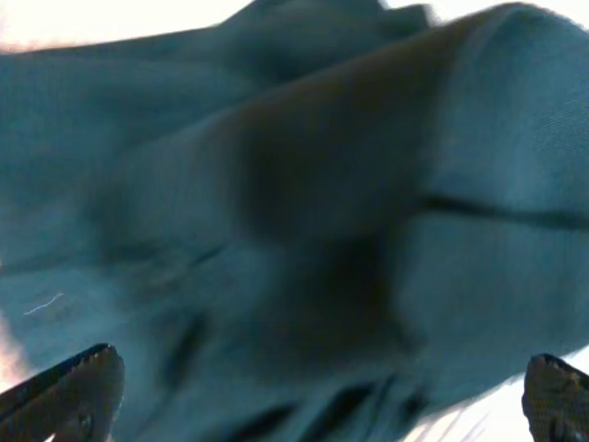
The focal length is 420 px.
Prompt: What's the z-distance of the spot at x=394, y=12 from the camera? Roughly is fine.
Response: 15 cm.

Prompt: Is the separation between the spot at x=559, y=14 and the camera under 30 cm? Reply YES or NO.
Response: YES.

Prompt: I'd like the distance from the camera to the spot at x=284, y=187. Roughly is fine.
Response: 18 cm.

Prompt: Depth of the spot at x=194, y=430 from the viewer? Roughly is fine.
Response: 23 cm.

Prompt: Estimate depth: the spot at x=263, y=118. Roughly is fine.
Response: 17 cm.

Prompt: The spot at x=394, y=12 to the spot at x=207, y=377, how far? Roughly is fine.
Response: 19 cm.

